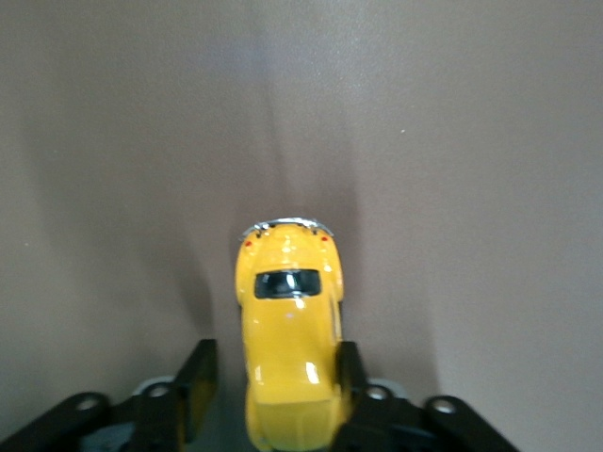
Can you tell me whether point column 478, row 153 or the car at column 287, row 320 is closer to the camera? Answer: the car at column 287, row 320
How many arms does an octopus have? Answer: Eight arms.
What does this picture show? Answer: A yellow toy car sits on a plain grey surface between the black jaws of a gripper.
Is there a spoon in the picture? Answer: No, there isn't.
